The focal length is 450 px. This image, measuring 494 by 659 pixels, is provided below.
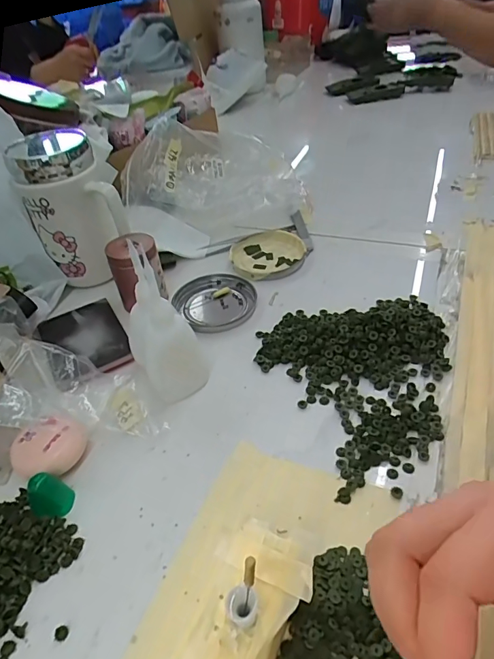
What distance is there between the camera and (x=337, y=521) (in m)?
0.267

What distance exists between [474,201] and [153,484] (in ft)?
1.596

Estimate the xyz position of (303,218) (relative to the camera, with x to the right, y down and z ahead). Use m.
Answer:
(0.068, -0.134, 0.542)

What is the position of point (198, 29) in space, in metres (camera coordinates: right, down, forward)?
(-0.100, -0.614, 0.925)

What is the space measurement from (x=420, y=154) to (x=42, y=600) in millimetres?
1052

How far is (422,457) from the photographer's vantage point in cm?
29.2

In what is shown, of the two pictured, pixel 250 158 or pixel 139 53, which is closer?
pixel 250 158

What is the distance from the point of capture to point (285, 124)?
978 millimetres

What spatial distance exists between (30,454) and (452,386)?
298mm

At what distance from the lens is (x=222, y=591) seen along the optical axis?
0.704ft

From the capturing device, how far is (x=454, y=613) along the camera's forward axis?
0.467 ft

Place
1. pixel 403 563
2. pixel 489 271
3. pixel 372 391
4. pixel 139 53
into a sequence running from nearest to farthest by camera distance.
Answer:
pixel 403 563 < pixel 372 391 < pixel 489 271 < pixel 139 53

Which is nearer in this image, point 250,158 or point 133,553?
point 133,553

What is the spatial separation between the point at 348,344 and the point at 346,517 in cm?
13.5

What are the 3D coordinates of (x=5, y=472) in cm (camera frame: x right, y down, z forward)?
(-16.6, 9.8, 31.1)

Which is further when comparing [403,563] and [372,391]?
[372,391]

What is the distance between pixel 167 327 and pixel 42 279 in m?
0.212

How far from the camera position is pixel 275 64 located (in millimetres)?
1034

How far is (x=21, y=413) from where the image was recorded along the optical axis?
28.8 centimetres

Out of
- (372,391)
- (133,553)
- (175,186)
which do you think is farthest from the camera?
(175,186)

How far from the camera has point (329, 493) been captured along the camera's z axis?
0.280 meters

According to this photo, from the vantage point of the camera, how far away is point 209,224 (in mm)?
527

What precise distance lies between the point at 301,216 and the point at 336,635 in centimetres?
42.6
